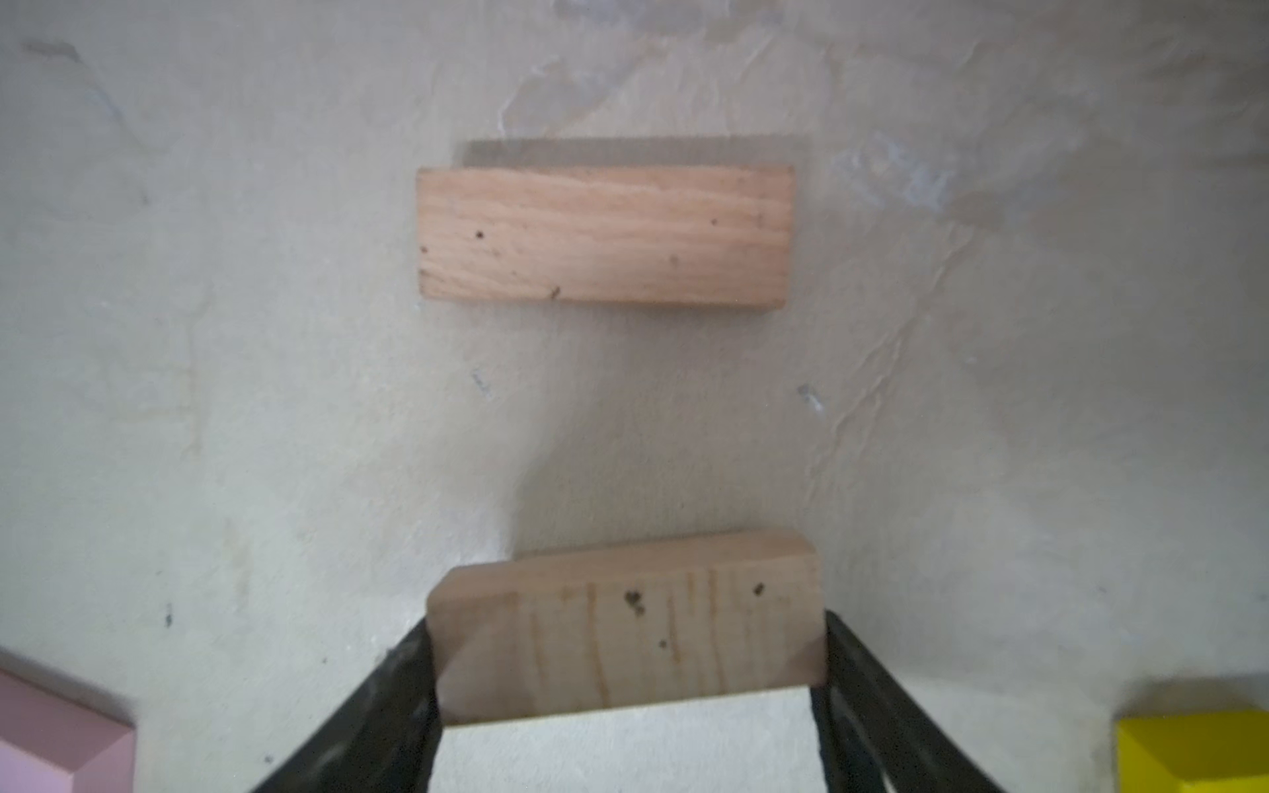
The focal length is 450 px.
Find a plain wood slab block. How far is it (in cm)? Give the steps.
Position in the image: (605, 235)
Edges: (419, 237), (790, 237)
Span in the image = 790 - 419 = 371 px
True span ≈ 7.4 cm
Depth = focal length · true span / span in the image = 450 · 7.4 / 371 = 9.0 cm
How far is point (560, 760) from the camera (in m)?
0.121
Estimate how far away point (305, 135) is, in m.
0.108
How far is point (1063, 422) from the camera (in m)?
0.096
